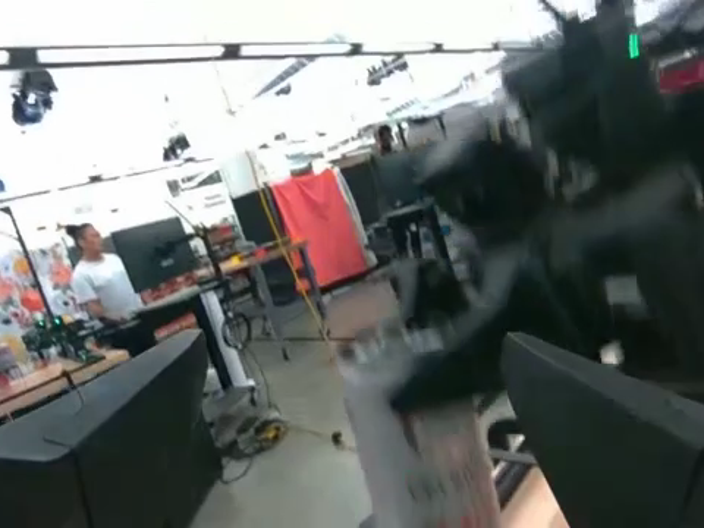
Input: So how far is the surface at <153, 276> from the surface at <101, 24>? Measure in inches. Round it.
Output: around 61in
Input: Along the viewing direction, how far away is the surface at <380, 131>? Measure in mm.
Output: around 5490mm
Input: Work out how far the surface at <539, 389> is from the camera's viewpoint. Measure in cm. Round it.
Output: around 9cm
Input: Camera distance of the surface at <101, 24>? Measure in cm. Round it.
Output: around 255cm
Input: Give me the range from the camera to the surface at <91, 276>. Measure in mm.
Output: around 2976mm
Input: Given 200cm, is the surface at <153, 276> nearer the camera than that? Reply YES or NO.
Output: NO
